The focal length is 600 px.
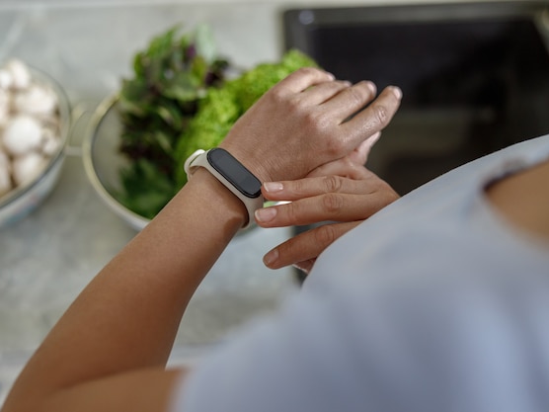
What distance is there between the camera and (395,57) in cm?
114

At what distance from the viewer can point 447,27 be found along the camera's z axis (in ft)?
3.64

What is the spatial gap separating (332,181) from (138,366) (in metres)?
0.27

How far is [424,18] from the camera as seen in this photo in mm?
1098

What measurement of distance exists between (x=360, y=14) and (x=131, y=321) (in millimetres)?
813

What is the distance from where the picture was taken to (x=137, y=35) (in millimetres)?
1122

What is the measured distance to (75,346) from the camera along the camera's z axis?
1.52ft

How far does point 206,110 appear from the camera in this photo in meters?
0.80

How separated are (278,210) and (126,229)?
365 mm

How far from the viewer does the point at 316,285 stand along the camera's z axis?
360mm

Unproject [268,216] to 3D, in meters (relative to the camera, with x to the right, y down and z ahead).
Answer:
(-0.01, 0.01, 0.58)

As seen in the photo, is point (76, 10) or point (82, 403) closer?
point (82, 403)

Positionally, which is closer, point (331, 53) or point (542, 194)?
point (542, 194)

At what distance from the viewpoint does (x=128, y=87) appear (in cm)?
85

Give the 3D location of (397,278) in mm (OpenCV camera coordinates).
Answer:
(64, 38, 315)

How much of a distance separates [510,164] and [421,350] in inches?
5.2

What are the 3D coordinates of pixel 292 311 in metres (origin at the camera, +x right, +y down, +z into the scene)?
(0.01, 0.06, 0.34)

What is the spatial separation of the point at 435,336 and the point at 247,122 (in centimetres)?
42

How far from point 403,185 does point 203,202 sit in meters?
0.60

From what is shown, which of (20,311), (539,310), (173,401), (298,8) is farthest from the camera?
(298,8)

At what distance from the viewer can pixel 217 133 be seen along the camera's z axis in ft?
2.56

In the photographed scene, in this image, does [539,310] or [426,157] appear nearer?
[539,310]

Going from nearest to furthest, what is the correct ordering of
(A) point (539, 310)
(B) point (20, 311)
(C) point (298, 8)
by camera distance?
(A) point (539, 310) → (B) point (20, 311) → (C) point (298, 8)
